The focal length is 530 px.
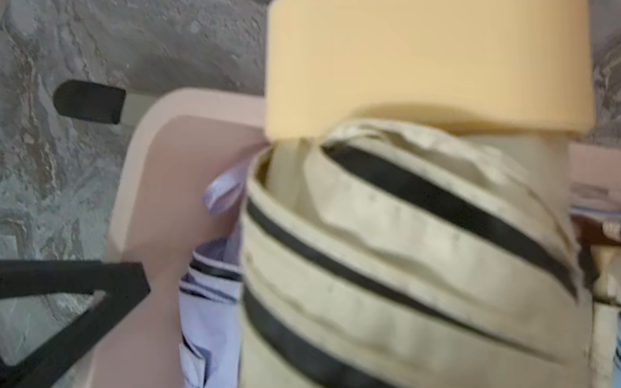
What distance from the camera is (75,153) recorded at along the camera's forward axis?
533 millimetres

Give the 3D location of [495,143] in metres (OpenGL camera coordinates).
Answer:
(0.022, 0.006, -0.061)

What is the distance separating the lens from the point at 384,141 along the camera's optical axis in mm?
62

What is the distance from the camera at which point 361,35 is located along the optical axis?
0.067 meters

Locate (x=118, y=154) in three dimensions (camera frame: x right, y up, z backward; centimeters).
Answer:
(-15.6, 3.5, -50.0)

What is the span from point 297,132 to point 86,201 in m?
0.482

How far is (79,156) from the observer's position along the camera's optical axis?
20.83 inches

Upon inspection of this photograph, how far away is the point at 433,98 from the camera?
0.063 meters

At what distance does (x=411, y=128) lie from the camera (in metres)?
0.062

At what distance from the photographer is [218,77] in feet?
1.465

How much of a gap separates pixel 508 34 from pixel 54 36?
1.929 feet

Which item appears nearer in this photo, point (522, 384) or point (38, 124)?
point (522, 384)

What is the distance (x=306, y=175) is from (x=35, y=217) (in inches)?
21.31

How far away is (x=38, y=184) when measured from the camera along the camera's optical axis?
0.556 metres

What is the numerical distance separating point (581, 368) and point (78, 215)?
511mm

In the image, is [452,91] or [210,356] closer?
[452,91]

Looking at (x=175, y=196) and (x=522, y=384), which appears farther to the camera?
(x=175, y=196)

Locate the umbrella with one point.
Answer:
(415, 307)
